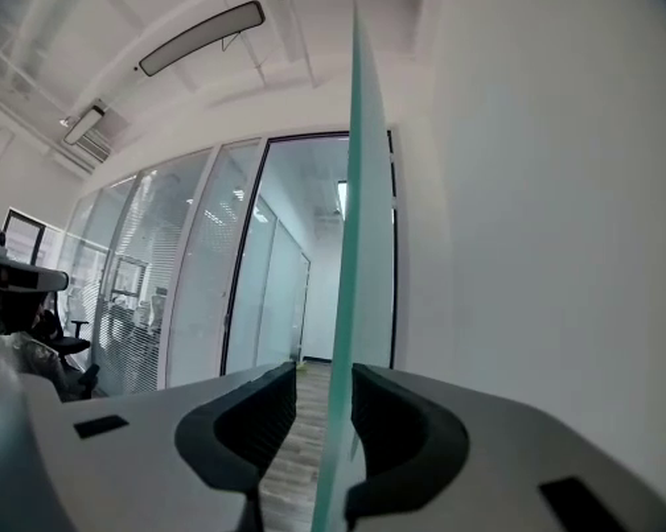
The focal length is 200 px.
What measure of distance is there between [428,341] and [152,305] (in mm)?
1730

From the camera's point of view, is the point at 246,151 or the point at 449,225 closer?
the point at 449,225

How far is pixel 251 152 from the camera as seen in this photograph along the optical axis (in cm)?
131.1

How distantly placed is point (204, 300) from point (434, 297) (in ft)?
4.181

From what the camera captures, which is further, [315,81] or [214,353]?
[315,81]

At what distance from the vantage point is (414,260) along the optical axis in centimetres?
95.2

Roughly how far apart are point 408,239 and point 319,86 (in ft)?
5.307

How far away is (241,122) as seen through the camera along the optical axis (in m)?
1.426

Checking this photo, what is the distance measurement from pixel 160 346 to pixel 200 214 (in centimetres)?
94.5

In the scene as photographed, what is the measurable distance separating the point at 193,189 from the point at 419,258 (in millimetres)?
1642

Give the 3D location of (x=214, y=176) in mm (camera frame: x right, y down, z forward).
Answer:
(-895, -686, 1300)

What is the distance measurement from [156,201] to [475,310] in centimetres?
239.2

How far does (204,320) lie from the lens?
1.037 meters

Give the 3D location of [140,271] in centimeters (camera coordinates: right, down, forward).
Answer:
(-149.6, 4.3, 118.1)

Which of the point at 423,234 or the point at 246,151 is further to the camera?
the point at 246,151

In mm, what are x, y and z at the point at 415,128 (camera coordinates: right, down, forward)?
(573, -942, 1159)

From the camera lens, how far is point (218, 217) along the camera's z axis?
3.918 feet

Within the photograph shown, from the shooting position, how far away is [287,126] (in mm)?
1314

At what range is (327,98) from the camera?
4.444 feet

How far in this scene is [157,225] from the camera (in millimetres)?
1264

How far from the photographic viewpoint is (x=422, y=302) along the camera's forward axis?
89.8 cm
